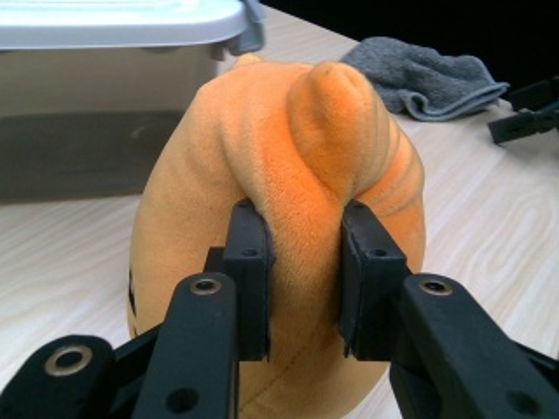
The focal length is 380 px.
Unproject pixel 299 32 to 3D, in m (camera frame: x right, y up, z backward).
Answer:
(0.030, 0.270, -0.576)

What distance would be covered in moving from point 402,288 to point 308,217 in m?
0.026

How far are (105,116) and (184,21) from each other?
0.261 feet

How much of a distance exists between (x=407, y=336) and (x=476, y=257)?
0.245 metres

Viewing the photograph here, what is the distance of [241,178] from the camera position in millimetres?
91

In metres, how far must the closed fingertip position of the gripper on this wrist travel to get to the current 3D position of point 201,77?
0.159

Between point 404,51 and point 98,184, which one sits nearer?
point 98,184

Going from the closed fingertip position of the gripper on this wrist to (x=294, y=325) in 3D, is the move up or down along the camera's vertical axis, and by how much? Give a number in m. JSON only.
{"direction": "down", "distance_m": 0.022}

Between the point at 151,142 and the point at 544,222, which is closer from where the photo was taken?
the point at 151,142

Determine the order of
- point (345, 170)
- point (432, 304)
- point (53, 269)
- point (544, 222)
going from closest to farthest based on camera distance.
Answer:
point (432, 304)
point (345, 170)
point (53, 269)
point (544, 222)

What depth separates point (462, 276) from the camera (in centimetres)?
27.0

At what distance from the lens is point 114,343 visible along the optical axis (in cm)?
20.4

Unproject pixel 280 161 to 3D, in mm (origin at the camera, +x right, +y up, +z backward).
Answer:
(0, 11, -87)

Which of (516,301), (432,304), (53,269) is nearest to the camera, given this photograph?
(432,304)

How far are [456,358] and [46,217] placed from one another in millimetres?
283

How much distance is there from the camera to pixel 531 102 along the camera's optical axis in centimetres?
45.4

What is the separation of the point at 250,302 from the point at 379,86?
0.404 metres

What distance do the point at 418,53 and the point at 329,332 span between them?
1.359 feet

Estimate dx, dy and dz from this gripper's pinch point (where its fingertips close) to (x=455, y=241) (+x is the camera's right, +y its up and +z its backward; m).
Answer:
(0.128, -0.018, -0.181)

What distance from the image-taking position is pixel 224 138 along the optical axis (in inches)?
3.66

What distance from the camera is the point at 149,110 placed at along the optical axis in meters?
0.237

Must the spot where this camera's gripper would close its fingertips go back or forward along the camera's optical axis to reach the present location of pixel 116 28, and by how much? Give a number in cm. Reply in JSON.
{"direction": "forward", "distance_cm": 7.3}

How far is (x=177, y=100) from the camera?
237 millimetres

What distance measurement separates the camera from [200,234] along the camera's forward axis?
0.104 metres

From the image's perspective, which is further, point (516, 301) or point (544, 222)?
point (544, 222)

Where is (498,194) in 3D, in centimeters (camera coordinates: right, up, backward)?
(19.5, 1.3, -34.4)

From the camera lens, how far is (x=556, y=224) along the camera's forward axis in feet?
1.059
